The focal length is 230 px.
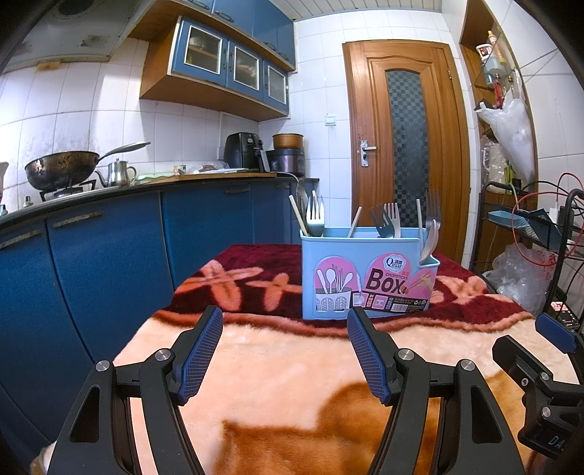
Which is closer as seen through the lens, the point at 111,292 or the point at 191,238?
the point at 111,292

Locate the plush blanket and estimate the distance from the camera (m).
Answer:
(292,372), 0.187 m

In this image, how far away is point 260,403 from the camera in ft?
0.500

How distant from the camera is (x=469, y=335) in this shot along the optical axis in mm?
195

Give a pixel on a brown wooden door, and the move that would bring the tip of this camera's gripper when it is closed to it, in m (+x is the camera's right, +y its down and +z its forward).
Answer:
[405, 146], offset (0.781, -0.717, 1.100)

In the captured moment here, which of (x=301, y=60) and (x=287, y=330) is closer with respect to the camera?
(x=287, y=330)

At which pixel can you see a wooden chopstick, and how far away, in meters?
(299,217), 0.290 meters

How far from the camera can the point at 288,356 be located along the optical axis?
20.7 cm

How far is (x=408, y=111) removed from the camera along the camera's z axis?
3.748 ft

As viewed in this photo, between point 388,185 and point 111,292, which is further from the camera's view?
point 388,185

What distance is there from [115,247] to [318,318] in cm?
57.6

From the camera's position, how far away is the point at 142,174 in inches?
37.83

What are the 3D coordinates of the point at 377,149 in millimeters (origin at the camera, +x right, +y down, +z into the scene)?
(594, -660, 1302)

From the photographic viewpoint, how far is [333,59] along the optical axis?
1258 mm

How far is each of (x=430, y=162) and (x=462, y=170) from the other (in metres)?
0.243

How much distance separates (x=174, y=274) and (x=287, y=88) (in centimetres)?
164.3

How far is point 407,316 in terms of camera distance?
0.257 m

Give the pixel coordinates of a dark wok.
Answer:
(61, 169)

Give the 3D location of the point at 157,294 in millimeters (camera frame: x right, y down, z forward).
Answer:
(-427, 147, 646)

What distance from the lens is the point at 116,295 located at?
0.512 meters

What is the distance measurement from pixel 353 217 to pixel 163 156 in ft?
4.258
